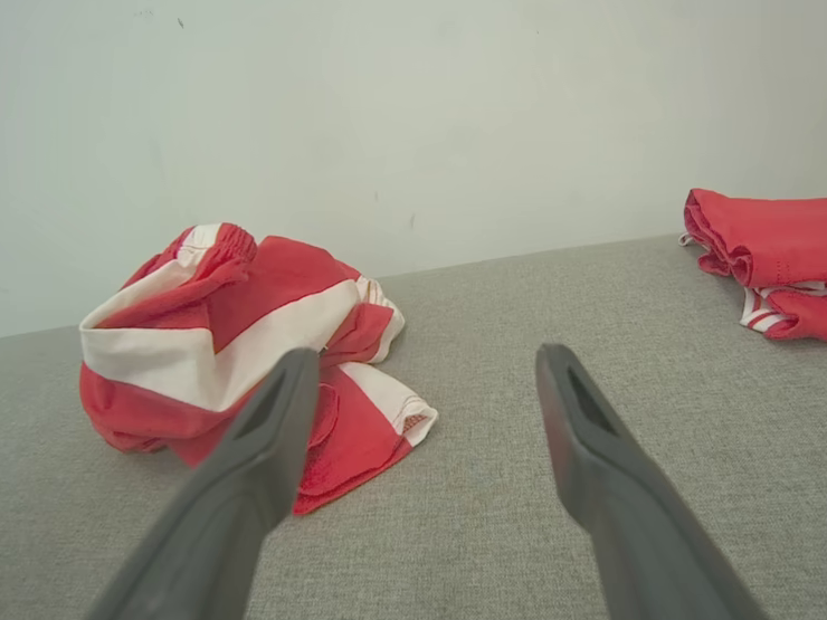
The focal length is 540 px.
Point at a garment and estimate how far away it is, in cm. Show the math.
Pixel: (229, 302)
Edges: (100, 306), (431, 424)
Span in the image = √((431 - 100)² + (424 - 306)²) = 351 px
Actual span ≈ 15.5 cm
Depth = focal length × actual span / span in the image = 540 × 15.5 / 351 = 23.8 cm
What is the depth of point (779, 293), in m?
0.29
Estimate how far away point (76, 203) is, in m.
0.64
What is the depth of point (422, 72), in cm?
54.0
